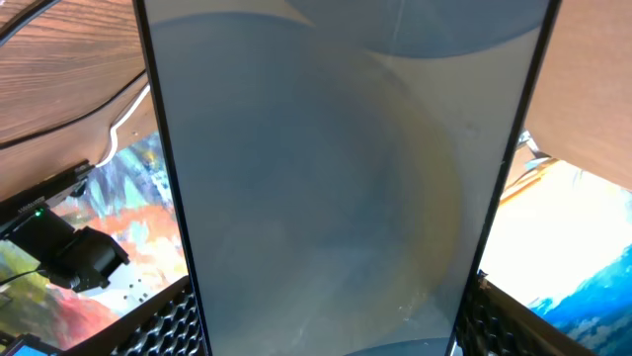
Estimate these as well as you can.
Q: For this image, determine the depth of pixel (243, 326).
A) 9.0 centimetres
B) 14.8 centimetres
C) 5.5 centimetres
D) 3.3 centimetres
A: A)
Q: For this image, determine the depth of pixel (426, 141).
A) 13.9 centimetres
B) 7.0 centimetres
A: B)
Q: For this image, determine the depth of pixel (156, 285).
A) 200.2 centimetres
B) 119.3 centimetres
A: B)
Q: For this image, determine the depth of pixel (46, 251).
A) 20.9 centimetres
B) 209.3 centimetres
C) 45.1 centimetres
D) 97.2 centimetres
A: C)
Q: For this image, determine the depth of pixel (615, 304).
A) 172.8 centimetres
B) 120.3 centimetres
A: B)
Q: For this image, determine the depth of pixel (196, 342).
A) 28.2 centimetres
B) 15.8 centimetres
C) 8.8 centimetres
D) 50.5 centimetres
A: C)
